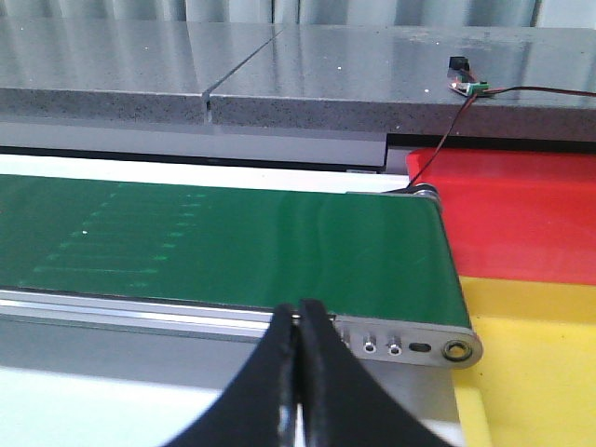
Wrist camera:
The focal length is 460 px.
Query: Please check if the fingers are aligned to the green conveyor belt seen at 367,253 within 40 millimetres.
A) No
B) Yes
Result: A
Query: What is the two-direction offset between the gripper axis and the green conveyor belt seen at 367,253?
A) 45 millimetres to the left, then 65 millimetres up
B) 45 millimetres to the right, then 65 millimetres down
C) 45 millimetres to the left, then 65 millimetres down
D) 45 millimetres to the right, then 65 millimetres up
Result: B
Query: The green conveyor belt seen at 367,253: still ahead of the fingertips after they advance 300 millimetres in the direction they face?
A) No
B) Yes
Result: A
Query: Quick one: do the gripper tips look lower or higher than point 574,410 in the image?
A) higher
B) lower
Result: A
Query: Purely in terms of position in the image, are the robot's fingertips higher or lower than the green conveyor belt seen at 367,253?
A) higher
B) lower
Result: B
